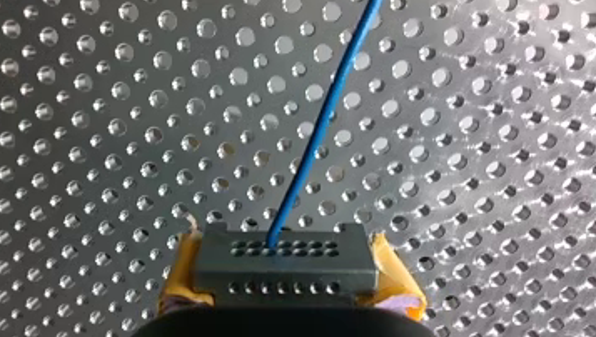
Give the depth of pixel (510, 189) relative to the camera. Answer in m. Reply in plain English.
Pixel (510, 189) is at a depth of 0.273 m.
How far away does pixel (491, 107) sit from the point where this was shot, in m? Reply in plain English.
The distance between the lens and pixel (491, 107) is 0.263 m.
What's the depth to pixel (364, 182), in m? Reply in plain English.
The depth of pixel (364, 182) is 0.273 m.
What is the depth value of pixel (84, 184), in m? Reply in plain English.
The depth at pixel (84, 184) is 0.278 m.
How far is pixel (464, 171) from where the picture was taken, in m? Reply in plain English.
Pixel (464, 171) appears at a camera distance of 0.268 m.
